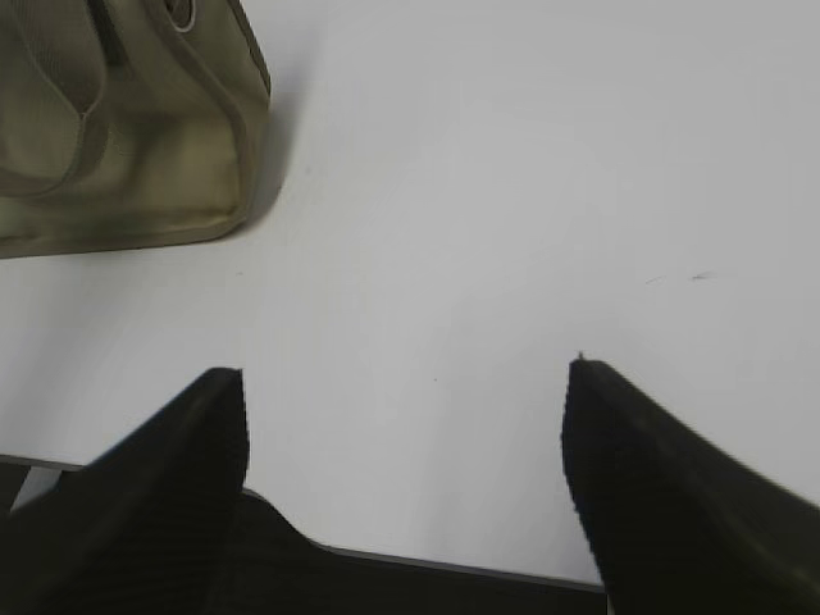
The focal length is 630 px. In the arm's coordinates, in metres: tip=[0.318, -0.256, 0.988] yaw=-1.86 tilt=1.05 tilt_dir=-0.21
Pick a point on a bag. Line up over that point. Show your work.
Bag: pixel (135, 101)
Where the gripper would land: (461, 604)
Error right in the picture ≈ -0.170 m
Error up in the picture ≈ 0.256 m
Picture right, in the arm's axes = (cos(yaw), sin(yaw)) = (cos(-1.86), sin(-1.86)) = (-0.285, -0.958)
Picture up, in the arm's axes = (-sin(yaw), cos(yaw)) = (0.958, -0.285)
Move = error right × picture right + error up × picture up = -0.170 × (-0.285, -0.958) + 0.256 × (0.958, -0.285) = (0.294, 0.090) m
Target = tip + move = (0.318, -0.256) + (0.294, 0.090) = (0.612, -0.166) m
Distance to move = √(0.294² + 0.090²) = 0.307 m
Lined up already (within 0.02 m)? 0.307 ≥ 0.02, so no
